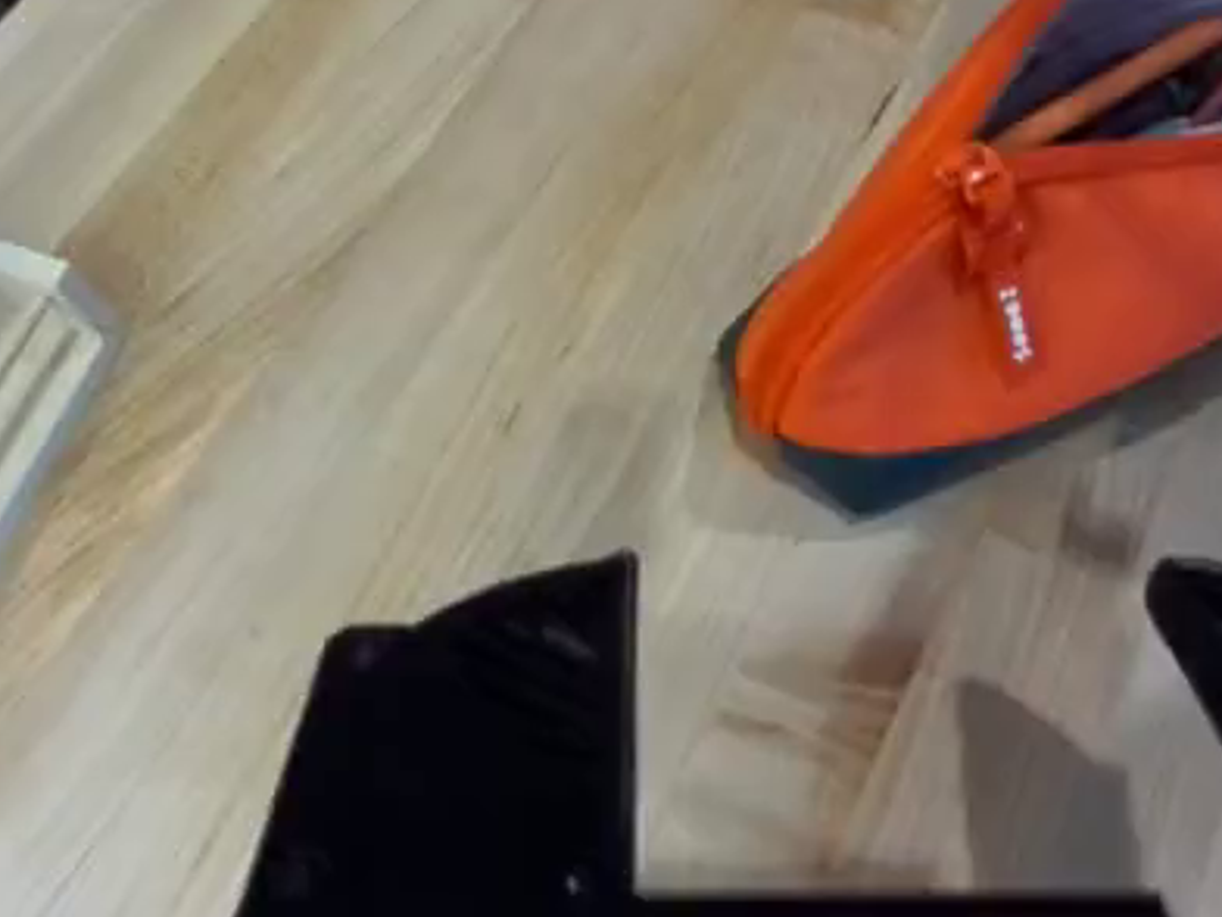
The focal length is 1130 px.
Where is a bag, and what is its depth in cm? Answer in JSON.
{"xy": [1017, 276], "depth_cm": 29.4}
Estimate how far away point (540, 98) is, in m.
0.413
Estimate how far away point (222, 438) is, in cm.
36.4
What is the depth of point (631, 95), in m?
0.413
